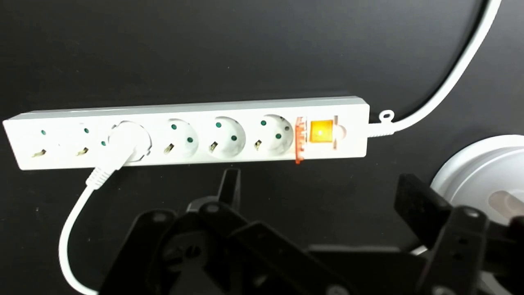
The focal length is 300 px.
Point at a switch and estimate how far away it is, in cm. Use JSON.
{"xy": [321, 131], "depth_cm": 26.5}
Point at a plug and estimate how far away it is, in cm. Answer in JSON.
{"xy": [123, 149], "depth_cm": 27.8}
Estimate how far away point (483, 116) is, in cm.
29.4
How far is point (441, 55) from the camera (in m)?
0.275
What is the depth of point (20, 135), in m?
0.284
